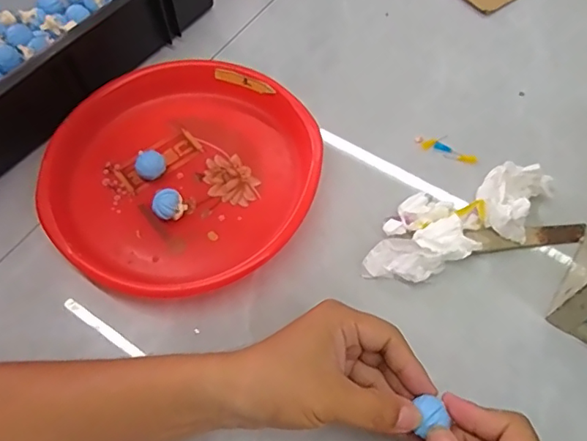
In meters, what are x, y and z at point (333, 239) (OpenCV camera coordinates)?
(0.036, 0.017, 0.466)

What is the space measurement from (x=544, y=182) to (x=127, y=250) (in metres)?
0.379

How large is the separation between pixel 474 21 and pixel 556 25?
0.299ft

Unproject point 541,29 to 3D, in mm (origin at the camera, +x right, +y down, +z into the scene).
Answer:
(283, -217, 588)

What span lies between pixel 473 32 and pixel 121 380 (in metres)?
0.513

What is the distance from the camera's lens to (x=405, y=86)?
0.553m

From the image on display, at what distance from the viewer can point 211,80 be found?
537mm

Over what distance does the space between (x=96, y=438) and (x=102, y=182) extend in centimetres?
24.9

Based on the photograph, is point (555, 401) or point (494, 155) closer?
point (555, 401)

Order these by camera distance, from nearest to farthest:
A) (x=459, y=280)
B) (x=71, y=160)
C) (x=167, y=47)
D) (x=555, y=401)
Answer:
(x=555, y=401) < (x=459, y=280) < (x=71, y=160) < (x=167, y=47)

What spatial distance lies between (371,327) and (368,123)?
0.255 metres

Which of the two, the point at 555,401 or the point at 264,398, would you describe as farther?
the point at 555,401

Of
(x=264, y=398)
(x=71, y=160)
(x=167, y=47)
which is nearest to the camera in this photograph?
(x=264, y=398)

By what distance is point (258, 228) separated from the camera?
1.535 ft

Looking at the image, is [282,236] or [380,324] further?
[282,236]

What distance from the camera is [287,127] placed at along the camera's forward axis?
20.05 inches

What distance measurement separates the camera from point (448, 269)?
1.459 feet

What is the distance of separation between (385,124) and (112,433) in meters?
0.373

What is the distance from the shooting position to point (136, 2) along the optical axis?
50.5 cm

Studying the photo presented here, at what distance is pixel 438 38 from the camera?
1.931 feet

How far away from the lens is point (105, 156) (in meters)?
0.515

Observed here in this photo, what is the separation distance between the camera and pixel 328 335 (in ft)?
1.092

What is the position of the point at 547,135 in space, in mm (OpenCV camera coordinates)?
(254, -84, 516)
